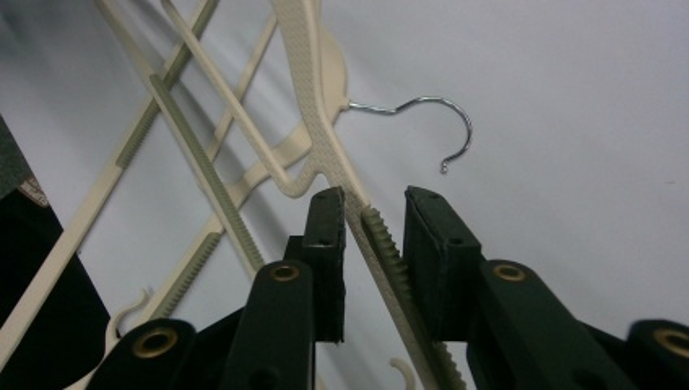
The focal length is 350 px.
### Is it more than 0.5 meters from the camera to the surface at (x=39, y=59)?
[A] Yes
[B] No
B

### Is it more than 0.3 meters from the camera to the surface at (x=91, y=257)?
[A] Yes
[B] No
B

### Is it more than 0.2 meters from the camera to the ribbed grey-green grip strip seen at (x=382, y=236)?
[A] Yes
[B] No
B

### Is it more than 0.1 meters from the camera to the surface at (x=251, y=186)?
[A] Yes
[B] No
A

